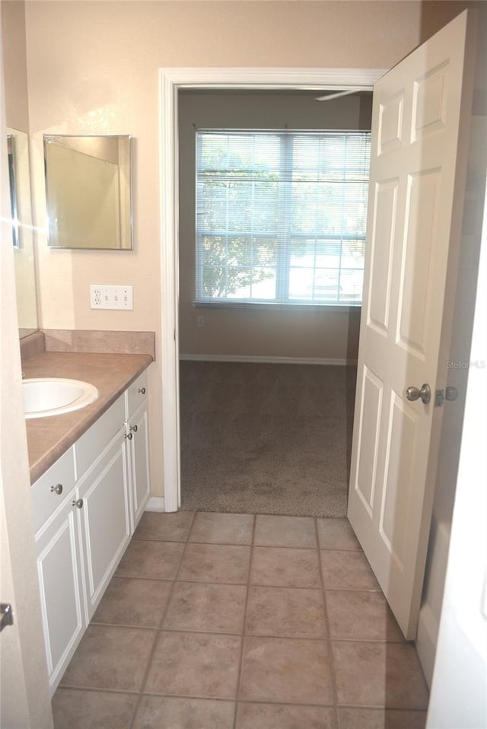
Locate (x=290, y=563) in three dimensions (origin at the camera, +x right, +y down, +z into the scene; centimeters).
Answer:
(21, 89, 255)

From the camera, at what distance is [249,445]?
3902mm

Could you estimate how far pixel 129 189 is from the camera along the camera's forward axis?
2.59 m

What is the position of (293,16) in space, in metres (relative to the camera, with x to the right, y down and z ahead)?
(0.21, -1.47, 2.39)

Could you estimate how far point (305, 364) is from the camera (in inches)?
242

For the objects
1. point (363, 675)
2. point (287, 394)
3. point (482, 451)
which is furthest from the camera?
point (287, 394)

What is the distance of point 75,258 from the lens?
2.67m

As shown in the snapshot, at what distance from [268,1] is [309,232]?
140 inches

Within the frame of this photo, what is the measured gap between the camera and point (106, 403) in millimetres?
1998

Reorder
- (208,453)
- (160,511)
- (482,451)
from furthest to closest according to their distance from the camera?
(208,453), (160,511), (482,451)

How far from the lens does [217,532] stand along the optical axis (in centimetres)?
279

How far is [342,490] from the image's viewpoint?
326 centimetres

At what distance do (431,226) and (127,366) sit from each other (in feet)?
4.52

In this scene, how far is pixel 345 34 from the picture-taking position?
2408 millimetres

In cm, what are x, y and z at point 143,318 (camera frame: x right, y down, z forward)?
(-48, -22, 273)

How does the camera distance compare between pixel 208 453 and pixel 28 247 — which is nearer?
pixel 28 247

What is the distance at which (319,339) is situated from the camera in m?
6.09

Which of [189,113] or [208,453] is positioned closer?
[208,453]

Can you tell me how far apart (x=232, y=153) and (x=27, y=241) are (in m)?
3.61

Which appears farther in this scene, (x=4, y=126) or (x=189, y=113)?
(x=189, y=113)

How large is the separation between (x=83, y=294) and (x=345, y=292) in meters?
3.80

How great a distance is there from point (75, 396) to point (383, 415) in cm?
123

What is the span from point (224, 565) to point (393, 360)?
1170 mm
